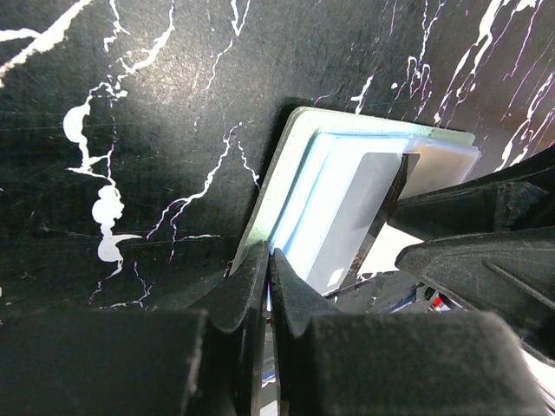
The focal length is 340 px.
Now find how far the spot at 362,81 is from the spot at 224,128. Report lengths in centimetres.
Answer:
6.1
Now find how far the spot at 224,165 is from the spot at 434,65. Report lengths in centimetres.
Answer:
10.9
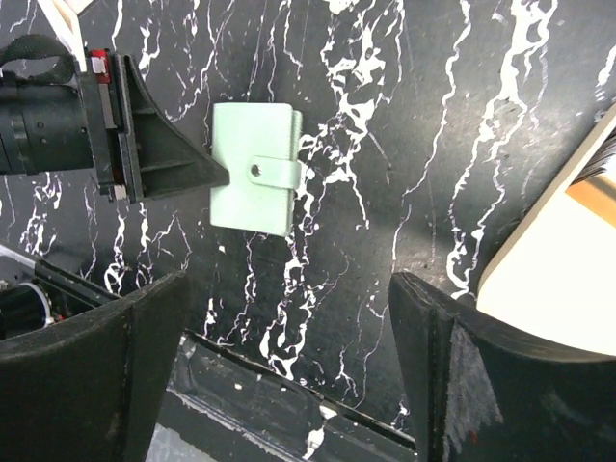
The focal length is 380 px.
Now find how far the spot at 261,29 is from the spot at 159,367. Report lengths in centimetres.
Answer:
28.7
Now find how far the spot at 316,400 is from the spot at 525,81. Report lengths in centimetres.
Answer:
29.8
